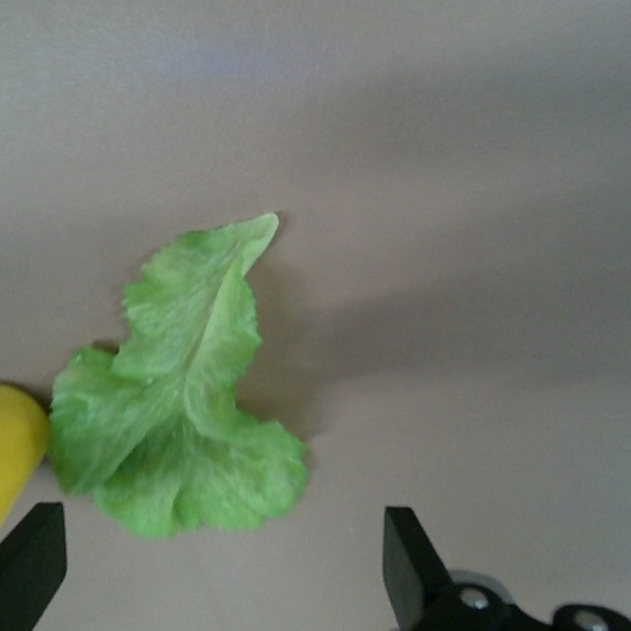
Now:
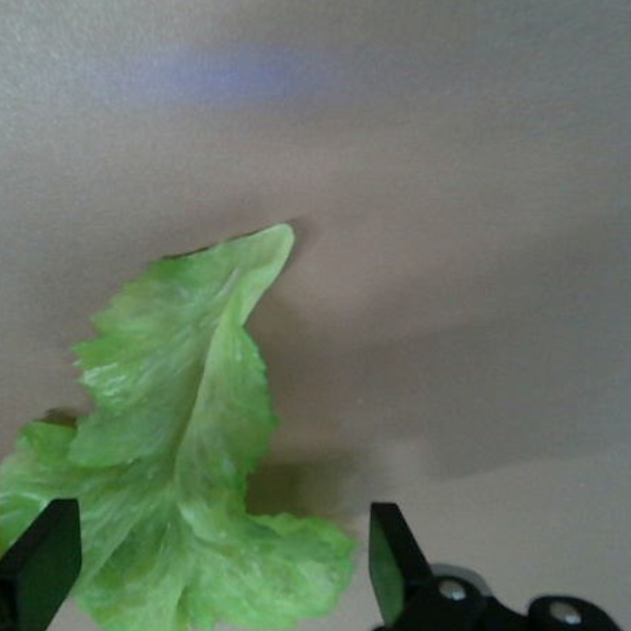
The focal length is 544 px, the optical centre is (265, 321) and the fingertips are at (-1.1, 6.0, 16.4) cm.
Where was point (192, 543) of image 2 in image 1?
[190, 448]
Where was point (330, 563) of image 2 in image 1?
[292, 469]
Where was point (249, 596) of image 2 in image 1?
[229, 494]
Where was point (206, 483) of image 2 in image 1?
[208, 390]
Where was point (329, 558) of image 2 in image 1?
[291, 466]
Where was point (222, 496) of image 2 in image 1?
[219, 399]
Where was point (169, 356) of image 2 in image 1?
[189, 300]
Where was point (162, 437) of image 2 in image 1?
[178, 359]
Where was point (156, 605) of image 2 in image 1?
[159, 496]
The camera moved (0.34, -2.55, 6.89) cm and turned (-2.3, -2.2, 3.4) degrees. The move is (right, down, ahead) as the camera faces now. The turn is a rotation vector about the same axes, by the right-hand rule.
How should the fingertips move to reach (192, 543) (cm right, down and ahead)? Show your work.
Same point in image 1: (190, 448)
Lens distortion: small
With the camera's turn undone = (190, 448) rotated by (2.3, 2.2, -3.4) degrees = (219, 428)
Disparity in y = 428 - 543 = -115 px
Pixels from centre = 428 - 321 = 107 px
Depth = (focal length * move down - pixels from centre * move ahead) / disparity = (544 * (-2.55) - 107 * 6.89) / (-115) = (-1387.2 - 737.23) / (-115) = -2124.43 / (-115) = 18.5 cm
Right of the camera = (x - centre x) * depth / focal length = (192 - 265) * 18.5 / 544 = -2.5 cm
Down from the camera = (y - centre y) * depth / focal length = (543 - 321) * 18.5 / 544 = 7.5 cm
From the fingertips = (right, down, depth) - fingertips = (-2.5, 7.5, 18.5) - (-1.1, 6.0, 16.4) = (-1.4, 1.5, 2.1) cm
Between the fingers? no
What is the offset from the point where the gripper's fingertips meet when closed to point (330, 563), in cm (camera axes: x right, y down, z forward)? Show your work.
Same point in image 1: (292, 469)
Lens distortion: small
With the camera's turn undone = (292, 469) rotated by (2.3, 2.2, -3.4) degrees = (321, 444)
Disparity in y = 444 - 563 = -119 px
Pixels from centre = 444 - 321 = 123 px
Depth = (focal length * move down - pixels from centre * move ahead) / disparity = (544 * (-2.55) - 123 * 6.89) / (-119) = (-1387.2 - 847.47) / (-119) = -2234.67 / (-119) = 18.8 cm
Right of the camera = (x - centre x) * depth / focal length = (330 - 265) * 18.8 / 544 = 2.2 cm
Down from the camera = (y - centre y) * depth / focal length = (563 - 321) * 18.8 / 544 = 8.4 cm
From the fingertips = (right, down, depth) - fingertips = (2.2, 8.4, 18.8) - (-1.1, 6.0, 16.4) = (3.3, 2.4, 2.4) cm
Between the fingers? no
